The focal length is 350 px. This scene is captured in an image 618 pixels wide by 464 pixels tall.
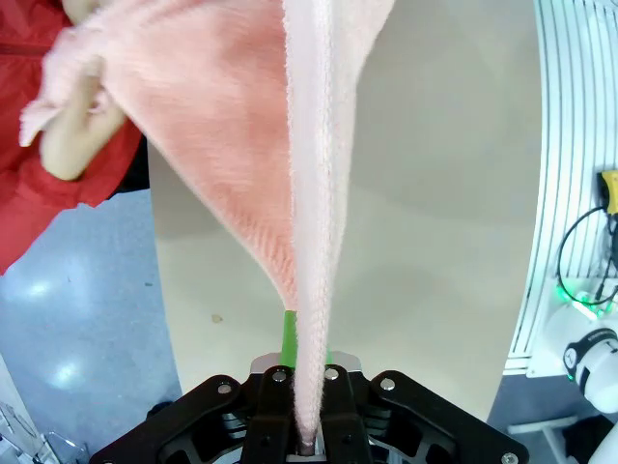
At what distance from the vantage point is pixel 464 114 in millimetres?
425

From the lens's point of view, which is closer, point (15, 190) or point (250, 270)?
point (15, 190)

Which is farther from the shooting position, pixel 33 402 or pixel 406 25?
pixel 33 402

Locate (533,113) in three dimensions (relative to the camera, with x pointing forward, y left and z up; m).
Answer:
(0.405, -0.320, 0.176)

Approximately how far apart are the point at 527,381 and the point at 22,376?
3.742 m

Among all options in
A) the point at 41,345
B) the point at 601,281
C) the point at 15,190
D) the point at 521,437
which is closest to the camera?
the point at 15,190

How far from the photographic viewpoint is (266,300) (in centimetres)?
54.3

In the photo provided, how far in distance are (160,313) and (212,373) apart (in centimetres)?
120.2

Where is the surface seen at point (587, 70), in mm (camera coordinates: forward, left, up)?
(473, -551, 330)

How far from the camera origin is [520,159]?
42.6 cm

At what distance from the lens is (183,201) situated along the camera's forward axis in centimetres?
52.4

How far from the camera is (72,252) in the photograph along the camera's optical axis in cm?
166.7

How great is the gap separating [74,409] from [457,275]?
289.7 cm

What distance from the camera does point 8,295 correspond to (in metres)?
1.905

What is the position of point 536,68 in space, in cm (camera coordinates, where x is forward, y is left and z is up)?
(38.6, -32.7, 24.3)

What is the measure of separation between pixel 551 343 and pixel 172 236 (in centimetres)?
76.1

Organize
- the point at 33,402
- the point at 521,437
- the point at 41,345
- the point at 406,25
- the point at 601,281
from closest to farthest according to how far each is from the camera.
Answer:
the point at 406,25
the point at 601,281
the point at 521,437
the point at 41,345
the point at 33,402

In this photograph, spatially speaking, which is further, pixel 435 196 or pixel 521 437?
pixel 521 437

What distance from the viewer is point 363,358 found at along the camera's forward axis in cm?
54.3

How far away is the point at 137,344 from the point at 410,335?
67.43 inches

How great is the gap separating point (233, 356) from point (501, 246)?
0.475 meters

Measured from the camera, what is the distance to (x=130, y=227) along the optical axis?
60.97 inches

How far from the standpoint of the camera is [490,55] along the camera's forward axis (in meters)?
0.396
